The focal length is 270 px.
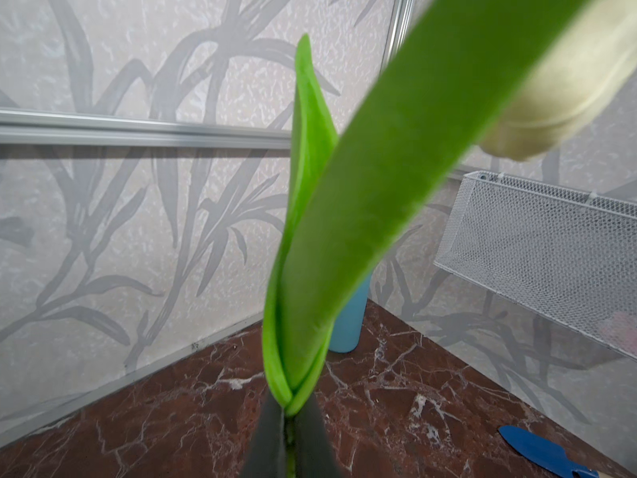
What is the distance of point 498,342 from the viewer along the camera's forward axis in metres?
0.64

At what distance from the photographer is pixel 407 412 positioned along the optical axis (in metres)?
0.50

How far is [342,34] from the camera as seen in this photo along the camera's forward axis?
549 millimetres

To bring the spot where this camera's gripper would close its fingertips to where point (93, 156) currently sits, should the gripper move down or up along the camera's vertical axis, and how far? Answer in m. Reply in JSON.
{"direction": "up", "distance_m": 0.151}

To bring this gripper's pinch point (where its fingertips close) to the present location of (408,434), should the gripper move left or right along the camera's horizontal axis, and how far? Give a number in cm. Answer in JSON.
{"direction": "right", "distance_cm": 15.7}

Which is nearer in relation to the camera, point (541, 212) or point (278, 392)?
point (278, 392)

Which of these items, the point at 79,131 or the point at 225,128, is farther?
the point at 225,128

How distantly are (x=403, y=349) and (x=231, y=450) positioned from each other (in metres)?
0.41

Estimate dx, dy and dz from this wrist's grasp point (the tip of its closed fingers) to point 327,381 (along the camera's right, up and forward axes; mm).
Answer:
(24, -204, 423)

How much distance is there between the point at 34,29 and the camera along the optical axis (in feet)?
0.82

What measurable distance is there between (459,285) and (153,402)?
2.203 ft

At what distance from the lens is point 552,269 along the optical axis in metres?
0.54

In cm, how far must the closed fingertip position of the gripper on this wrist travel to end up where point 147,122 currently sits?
35.9

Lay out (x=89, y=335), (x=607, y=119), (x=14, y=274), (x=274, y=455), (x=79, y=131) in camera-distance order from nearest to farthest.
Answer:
(x=274, y=455) → (x=79, y=131) → (x=14, y=274) → (x=89, y=335) → (x=607, y=119)

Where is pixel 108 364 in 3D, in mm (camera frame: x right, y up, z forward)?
(-363, -203, 428)

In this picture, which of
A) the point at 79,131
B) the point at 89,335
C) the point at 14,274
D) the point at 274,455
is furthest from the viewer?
the point at 89,335

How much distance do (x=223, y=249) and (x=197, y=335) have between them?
18.8cm

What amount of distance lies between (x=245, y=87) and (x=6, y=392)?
1.811ft

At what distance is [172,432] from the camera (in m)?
0.38

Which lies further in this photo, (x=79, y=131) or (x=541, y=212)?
(x=541, y=212)

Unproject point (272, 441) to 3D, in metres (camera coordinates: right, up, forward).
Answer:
(-0.012, -0.046, 0.065)

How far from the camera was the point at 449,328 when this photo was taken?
0.71 m

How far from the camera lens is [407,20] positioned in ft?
2.05

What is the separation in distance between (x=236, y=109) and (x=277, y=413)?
1.528 feet

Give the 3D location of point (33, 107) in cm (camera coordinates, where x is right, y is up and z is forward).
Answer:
(-31.9, 13.8, 26.7)

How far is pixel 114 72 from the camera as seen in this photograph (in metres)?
0.31

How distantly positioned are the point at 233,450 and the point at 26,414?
1.040 ft
